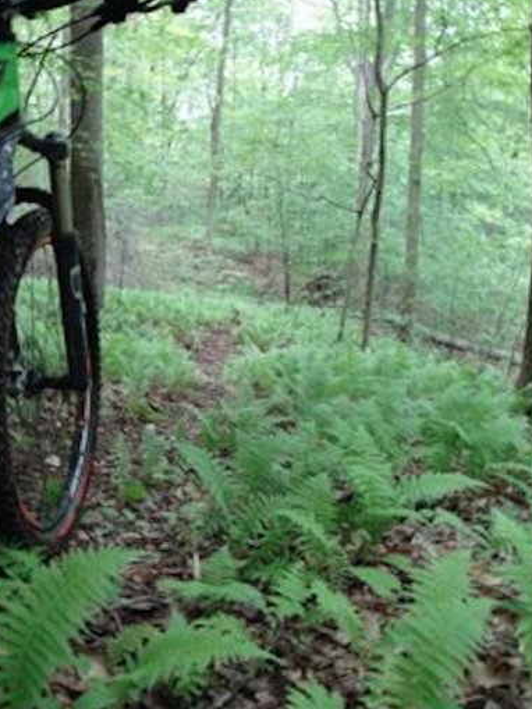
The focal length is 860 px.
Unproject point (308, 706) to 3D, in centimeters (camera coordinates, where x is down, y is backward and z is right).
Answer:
(82, -203, 10)

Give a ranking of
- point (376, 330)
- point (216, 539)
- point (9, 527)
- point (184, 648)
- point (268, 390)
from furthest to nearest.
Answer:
point (376, 330) > point (268, 390) > point (216, 539) > point (9, 527) > point (184, 648)

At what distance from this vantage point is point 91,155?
10.4 metres

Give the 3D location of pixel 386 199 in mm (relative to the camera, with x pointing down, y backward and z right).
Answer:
(-3817, -21196, 2974)

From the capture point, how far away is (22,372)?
3.18m

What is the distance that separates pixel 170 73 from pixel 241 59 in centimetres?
546

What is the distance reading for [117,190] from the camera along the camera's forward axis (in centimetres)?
2510

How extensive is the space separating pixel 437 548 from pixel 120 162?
19.8m

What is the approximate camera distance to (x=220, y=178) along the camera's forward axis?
29.2 metres

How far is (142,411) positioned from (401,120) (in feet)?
54.6

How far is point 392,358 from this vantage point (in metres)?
7.84

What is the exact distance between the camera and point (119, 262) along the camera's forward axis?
81.0 feet

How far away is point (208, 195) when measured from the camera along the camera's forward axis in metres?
30.5

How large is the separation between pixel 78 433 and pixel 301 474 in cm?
99

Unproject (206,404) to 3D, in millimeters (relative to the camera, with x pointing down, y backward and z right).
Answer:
(409, -7042, -484)

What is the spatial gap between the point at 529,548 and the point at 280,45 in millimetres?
28016

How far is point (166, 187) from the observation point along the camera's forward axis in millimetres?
30692

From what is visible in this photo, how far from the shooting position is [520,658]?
105 inches

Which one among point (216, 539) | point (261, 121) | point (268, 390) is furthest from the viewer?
point (261, 121)

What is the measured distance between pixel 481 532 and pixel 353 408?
4.94 feet

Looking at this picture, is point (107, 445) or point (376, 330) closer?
point (107, 445)

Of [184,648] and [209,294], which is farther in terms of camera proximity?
[209,294]

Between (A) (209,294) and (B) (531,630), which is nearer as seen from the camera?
(B) (531,630)
